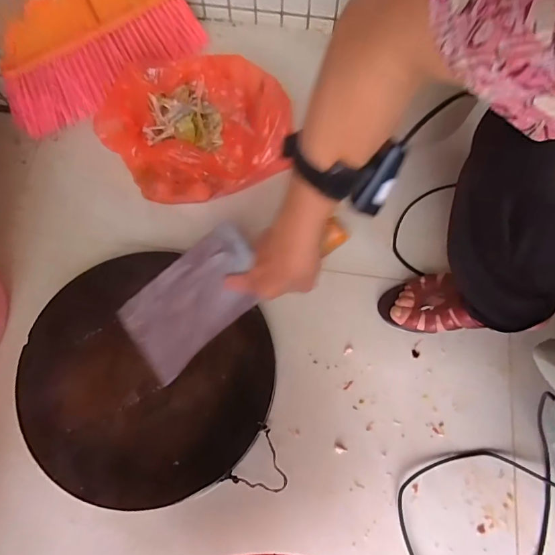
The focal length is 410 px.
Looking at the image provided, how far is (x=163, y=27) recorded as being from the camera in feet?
2.38

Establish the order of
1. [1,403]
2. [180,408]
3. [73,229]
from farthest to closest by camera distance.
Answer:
[73,229], [1,403], [180,408]

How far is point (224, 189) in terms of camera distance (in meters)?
0.65

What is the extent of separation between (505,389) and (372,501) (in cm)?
24.6

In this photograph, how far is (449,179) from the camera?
2.150 feet

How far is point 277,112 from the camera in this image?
2.060 feet

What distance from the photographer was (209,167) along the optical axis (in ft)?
2.02

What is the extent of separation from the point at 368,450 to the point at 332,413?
0.07m

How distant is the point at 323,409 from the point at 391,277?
227 millimetres

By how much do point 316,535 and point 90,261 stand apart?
53.0 centimetres

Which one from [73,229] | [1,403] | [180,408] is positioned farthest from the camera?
[73,229]

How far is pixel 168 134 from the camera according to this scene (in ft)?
2.15

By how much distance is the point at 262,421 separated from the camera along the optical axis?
53.9 cm

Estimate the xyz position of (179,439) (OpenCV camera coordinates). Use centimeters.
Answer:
(-12.2, 20.5, 50.8)

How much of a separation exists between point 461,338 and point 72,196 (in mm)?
654

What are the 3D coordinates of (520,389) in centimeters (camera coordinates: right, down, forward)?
(34.5, 16.0, 56.8)

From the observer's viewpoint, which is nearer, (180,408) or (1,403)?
(180,408)

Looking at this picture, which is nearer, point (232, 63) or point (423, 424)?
point (423, 424)

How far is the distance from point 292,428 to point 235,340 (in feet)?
0.47

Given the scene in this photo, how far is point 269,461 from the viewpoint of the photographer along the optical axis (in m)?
0.51

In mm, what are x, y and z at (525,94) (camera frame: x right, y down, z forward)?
(110, -80, 184)

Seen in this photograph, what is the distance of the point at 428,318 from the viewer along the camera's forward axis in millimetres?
568

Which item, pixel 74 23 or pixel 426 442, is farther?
pixel 74 23
